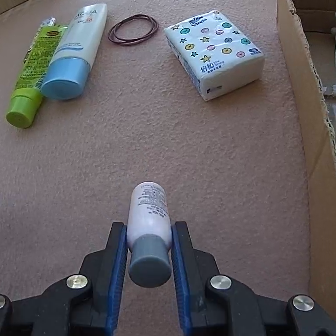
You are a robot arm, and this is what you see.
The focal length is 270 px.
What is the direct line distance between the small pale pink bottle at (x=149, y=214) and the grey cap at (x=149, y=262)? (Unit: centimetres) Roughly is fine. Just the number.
3
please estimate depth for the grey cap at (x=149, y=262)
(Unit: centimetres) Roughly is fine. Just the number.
9
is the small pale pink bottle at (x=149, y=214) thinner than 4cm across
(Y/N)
Y.
